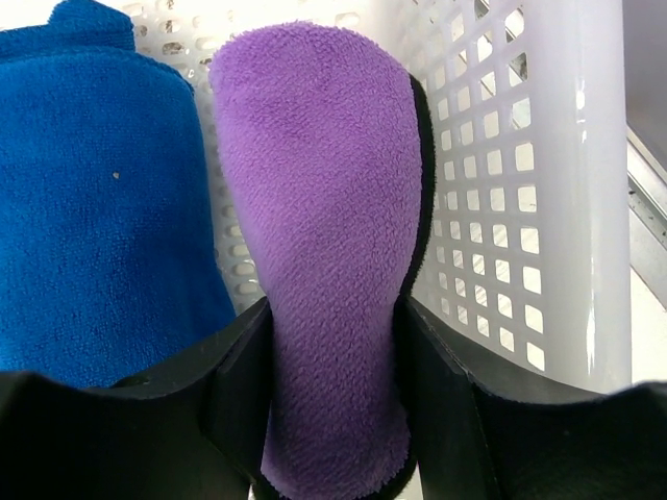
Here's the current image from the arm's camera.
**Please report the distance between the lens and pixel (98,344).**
I'd estimate 0.130m.

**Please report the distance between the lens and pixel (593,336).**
I'd estimate 0.096m.

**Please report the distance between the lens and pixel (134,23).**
I'd estimate 0.181m.

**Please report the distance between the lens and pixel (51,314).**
I'd estimate 0.128m.

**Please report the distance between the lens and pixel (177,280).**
I'd estimate 0.149m.

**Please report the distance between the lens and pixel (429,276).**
I'd estimate 0.186m.

